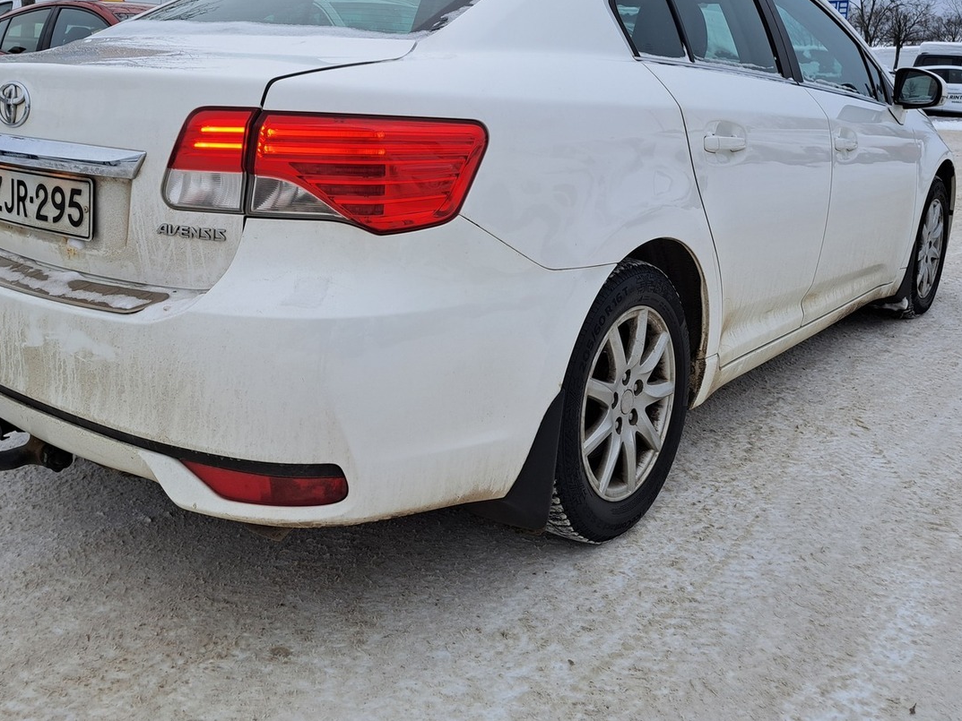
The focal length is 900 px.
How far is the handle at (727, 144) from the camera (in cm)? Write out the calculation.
Edge pixels: (703, 143), (746, 144)
True size ≈ 9.9 cm
Apparent size = √((746 − 703)² + (144 − 143)²) = 43 px
Distance = focal length × true size / apparent size = 900 × 9.9 / 43 = 207.2 cm
